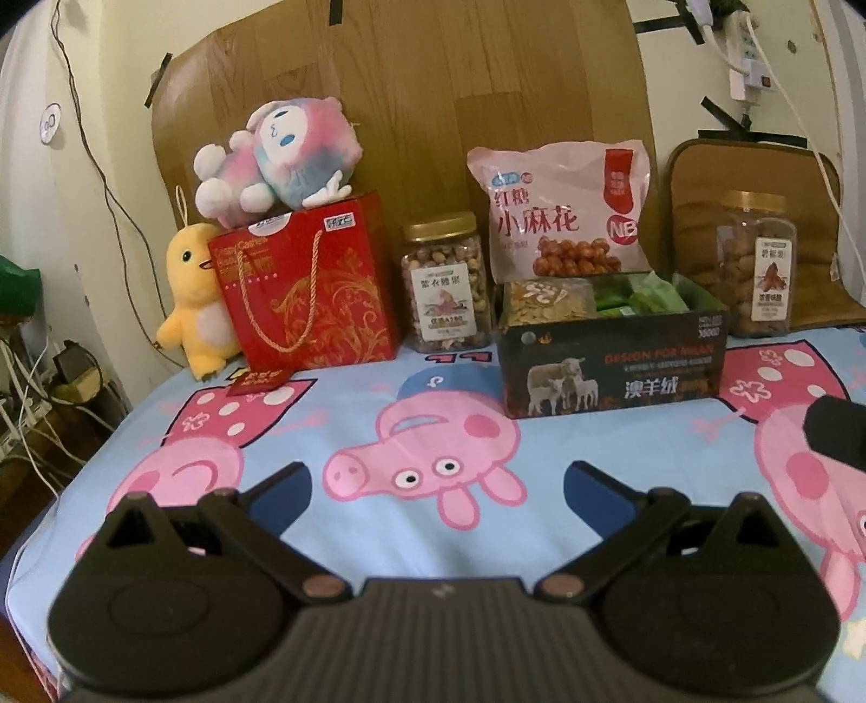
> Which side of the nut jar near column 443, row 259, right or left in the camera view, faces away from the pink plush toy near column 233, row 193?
Right
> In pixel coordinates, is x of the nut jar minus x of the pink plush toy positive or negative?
Positive
